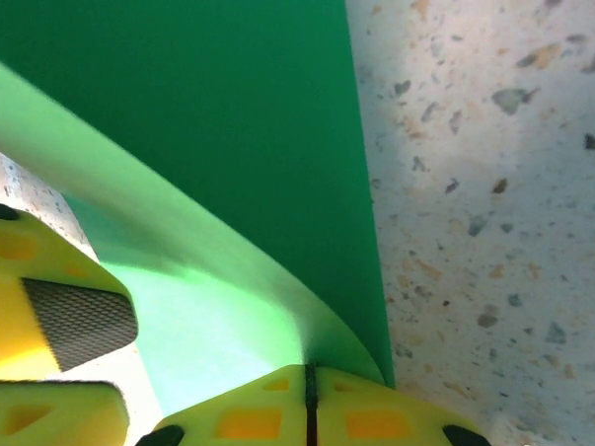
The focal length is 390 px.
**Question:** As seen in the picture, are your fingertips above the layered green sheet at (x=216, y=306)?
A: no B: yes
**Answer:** A

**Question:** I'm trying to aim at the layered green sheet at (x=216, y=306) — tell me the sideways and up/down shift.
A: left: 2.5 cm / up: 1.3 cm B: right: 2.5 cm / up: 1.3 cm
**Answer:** A

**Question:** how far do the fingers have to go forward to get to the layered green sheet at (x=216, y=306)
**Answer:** 1.4 cm

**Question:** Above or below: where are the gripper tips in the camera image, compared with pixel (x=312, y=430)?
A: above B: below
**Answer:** A

